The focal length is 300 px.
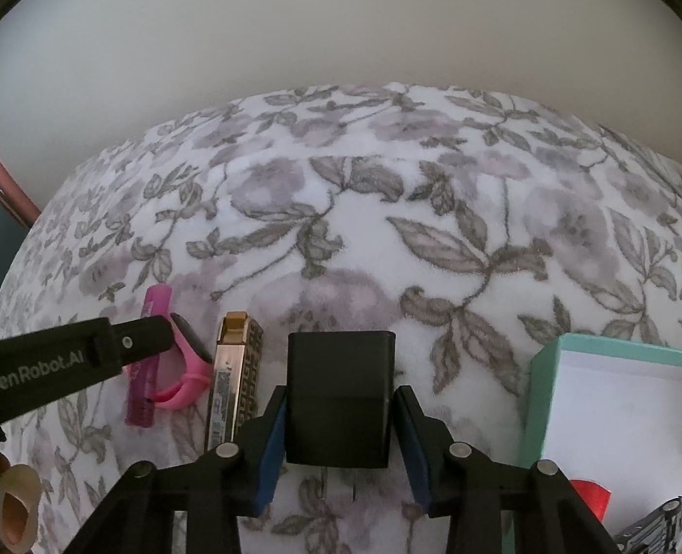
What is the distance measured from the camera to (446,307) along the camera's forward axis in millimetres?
138

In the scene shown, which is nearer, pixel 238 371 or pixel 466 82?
pixel 238 371

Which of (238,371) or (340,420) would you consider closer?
(340,420)

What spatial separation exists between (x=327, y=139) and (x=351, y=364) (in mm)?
198

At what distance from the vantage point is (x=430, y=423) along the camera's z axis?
0.273 ft

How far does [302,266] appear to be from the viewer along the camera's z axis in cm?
16.7

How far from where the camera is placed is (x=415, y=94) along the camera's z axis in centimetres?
26.1

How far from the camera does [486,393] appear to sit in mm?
112

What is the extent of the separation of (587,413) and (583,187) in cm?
16.6

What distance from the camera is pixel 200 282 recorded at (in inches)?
6.98

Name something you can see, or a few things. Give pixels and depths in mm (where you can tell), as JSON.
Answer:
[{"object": "toy car", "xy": [652, 528]}, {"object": "soft floral bed cover", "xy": [383, 216], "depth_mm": 175}, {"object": "black plug charger", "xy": [340, 376], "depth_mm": 102}, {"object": "wristband", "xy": [190, 372], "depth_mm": 129}, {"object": "gold patterned case", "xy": [238, 376], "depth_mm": 118}, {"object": "open teal box", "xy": [578, 357], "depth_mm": 96}]

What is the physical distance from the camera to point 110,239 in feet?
0.793

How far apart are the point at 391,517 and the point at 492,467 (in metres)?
0.062

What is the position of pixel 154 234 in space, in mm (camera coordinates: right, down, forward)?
(-148, -38, 206)

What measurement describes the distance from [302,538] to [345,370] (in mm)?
81

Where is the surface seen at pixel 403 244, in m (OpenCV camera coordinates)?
(0.034, -0.018, 0.162)

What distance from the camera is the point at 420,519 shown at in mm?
89

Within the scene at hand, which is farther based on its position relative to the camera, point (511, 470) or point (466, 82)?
point (466, 82)
